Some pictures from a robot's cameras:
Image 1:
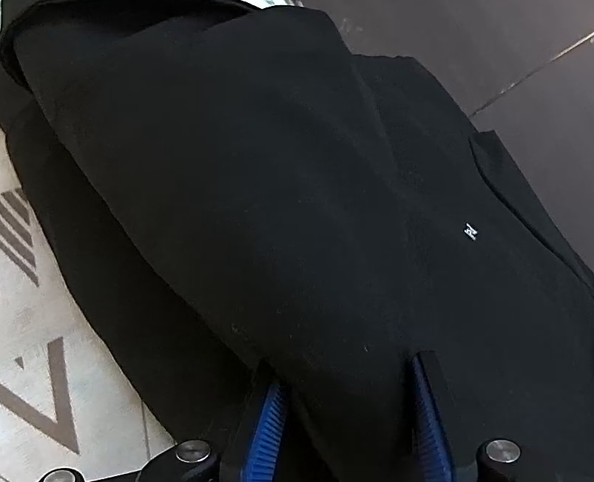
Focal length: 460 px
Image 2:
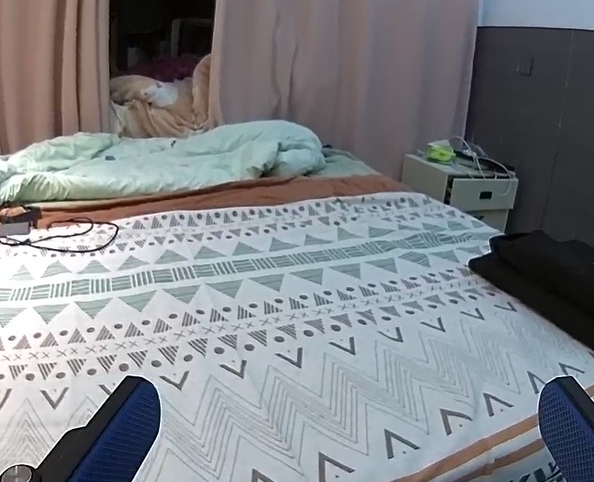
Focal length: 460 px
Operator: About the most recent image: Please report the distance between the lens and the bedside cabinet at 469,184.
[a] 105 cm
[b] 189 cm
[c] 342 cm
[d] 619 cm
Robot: [b]
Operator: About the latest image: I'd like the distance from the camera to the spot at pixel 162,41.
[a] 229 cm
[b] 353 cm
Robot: [a]
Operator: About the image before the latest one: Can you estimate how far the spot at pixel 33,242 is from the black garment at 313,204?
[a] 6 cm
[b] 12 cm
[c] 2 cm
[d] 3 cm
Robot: [b]
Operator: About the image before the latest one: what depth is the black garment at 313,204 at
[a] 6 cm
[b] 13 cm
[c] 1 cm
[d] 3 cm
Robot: [b]
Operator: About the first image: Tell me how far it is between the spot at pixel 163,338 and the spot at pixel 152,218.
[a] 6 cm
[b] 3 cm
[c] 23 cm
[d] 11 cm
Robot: [a]
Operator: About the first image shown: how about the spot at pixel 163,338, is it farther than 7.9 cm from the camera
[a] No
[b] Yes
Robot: [b]
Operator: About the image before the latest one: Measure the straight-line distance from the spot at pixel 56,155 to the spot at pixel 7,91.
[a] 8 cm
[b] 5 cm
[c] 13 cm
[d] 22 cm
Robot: [b]
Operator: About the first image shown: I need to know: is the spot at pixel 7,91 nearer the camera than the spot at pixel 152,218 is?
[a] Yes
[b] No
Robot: [b]
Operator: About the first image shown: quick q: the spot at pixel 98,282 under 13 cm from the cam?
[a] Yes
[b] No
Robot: [b]
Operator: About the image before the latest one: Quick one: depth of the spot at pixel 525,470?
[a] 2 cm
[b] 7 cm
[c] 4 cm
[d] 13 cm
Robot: [b]
